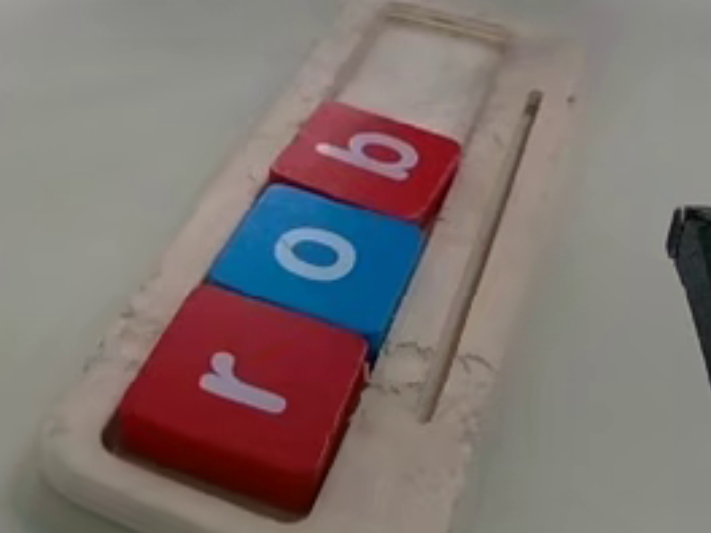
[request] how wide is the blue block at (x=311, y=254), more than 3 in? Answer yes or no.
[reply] no
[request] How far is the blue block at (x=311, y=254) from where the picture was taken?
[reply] 0.202 m
